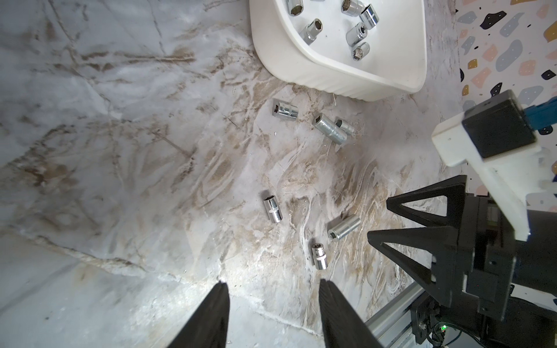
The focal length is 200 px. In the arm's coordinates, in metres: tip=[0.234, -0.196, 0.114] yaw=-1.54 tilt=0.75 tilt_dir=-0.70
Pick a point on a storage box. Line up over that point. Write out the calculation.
Storage box: at (332, 69)
Going straight down, the gripper lands at: (217, 246)
Error right in the image ~ 0.081 m
Error up in the image ~ 0.148 m
Image right, in the arm's axes = (cos(yaw), sin(yaw)) = (cos(-1.54), sin(-1.54)) = (0.031, -1.000)
Image up, in the arm's axes = (-sin(yaw), cos(yaw)) = (1.000, 0.031)
Move = error right * image right + error up * image up = 0.081 * (0.031, -1.000) + 0.148 * (1.000, 0.031) = (0.151, -0.076) m
New position = tip + move = (0.234, -0.196) + (0.151, -0.076) = (0.385, -0.272) m
Distance to move = sqrt(0.151**2 + (-0.076)**2) = 0.169 m
Lined up before the move (within 0.02 m)? 0.169 >= 0.02, so no
